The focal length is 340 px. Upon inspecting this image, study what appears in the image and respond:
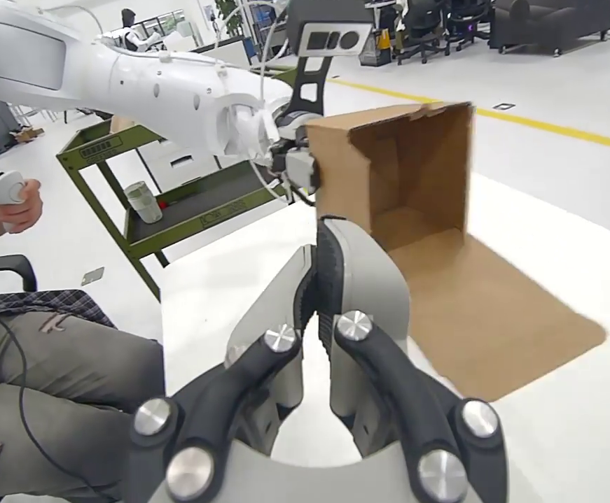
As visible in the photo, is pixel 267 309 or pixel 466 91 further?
pixel 466 91

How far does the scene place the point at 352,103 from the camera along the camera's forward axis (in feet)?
10.997

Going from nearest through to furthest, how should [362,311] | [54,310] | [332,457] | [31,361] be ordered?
[362,311] → [332,457] → [31,361] → [54,310]

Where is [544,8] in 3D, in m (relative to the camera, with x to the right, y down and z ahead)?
(2.434, -2.492, 3.059)

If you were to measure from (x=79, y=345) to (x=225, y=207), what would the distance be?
58.5cm

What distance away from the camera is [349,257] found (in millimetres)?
98

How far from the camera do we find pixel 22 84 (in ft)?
1.231

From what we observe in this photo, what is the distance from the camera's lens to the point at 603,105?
2021 mm

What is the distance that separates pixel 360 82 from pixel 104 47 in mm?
4144

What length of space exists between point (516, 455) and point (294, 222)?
48.8 cm

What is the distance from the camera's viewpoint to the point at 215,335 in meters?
0.479

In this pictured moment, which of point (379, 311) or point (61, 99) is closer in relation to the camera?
point (379, 311)

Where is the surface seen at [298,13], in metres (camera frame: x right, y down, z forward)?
(-0.007, -0.183, 0.252)

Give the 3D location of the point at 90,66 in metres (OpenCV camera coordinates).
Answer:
(-0.247, -0.210, 0.384)

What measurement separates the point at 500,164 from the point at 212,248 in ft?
5.894

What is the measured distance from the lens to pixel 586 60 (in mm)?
2798

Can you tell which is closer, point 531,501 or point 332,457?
point 531,501

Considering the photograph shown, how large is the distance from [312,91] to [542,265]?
34.7 cm

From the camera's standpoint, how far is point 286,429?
0.346 metres

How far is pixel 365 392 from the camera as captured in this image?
8.1 cm

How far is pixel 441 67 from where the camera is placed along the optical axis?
3727 millimetres

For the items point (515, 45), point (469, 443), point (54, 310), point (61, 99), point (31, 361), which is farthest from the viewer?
point (515, 45)

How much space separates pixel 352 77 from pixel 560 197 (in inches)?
138.97
